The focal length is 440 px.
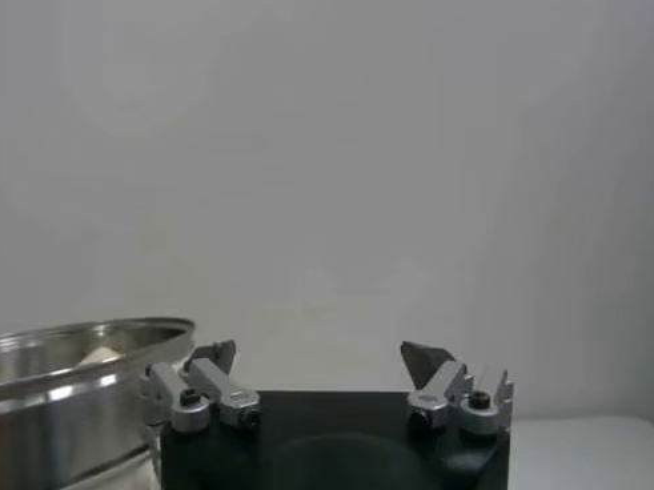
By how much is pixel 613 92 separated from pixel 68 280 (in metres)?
0.90

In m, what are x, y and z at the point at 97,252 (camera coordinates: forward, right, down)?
(0.733, -0.398, 0.013)

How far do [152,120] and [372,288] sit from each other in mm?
463

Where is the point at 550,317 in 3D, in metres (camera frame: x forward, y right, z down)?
(0.642, 0.317, 0.104)

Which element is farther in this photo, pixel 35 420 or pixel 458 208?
pixel 458 208

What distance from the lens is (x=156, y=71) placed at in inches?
28.89

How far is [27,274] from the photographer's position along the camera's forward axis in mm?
751

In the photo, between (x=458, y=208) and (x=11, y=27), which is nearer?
(x=458, y=208)

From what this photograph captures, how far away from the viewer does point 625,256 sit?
0.63 metres

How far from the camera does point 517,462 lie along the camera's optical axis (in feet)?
1.75

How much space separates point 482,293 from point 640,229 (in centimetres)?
22.5

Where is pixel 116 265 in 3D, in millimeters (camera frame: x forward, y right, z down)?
(726, -361, 35)

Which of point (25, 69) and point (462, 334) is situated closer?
point (462, 334)

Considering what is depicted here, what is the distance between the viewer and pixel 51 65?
2.515 feet

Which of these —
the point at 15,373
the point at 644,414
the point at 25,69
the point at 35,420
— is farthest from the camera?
the point at 25,69

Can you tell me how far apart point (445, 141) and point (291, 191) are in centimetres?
24.2

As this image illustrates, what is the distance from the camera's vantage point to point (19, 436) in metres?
0.25

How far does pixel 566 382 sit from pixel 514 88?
0.43 meters

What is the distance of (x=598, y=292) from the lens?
0.63 metres

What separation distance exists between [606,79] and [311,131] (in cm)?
41.9

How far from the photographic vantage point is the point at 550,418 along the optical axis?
64.2cm

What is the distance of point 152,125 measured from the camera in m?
0.73

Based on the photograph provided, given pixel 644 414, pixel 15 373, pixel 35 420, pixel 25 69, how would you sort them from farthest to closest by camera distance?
pixel 25 69 → pixel 644 414 → pixel 15 373 → pixel 35 420
